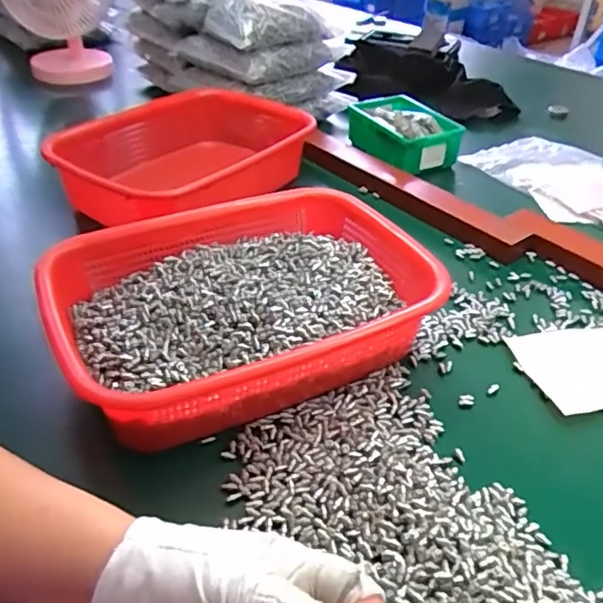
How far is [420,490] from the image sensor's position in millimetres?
358

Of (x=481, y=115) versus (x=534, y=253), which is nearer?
(x=534, y=253)

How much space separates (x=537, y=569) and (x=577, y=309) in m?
0.282

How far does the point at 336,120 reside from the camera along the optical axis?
0.892 m

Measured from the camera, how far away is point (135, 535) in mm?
255

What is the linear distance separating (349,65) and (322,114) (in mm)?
95

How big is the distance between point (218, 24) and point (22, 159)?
72.3 cm

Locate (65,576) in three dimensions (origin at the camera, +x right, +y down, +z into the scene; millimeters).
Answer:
(-106, 124, 261)

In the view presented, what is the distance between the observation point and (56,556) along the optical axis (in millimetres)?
267

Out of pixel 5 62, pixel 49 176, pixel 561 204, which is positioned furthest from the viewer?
pixel 49 176

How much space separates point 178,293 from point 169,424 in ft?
0.391

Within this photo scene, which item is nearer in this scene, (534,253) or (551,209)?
(534,253)

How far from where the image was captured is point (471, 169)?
2.557ft

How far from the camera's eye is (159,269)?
1.590 feet

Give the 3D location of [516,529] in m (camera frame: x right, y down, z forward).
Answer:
(0.131, 0.139, 0.353)

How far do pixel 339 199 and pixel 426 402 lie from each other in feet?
0.685

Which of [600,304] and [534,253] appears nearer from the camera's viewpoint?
[600,304]

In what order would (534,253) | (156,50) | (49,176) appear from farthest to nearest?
(49,176), (156,50), (534,253)

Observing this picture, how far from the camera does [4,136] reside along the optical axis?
1.234m

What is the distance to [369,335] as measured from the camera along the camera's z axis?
0.387m

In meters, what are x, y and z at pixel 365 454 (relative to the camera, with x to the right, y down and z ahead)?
(0.043, 0.102, 0.385)

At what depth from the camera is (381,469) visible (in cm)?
37.1
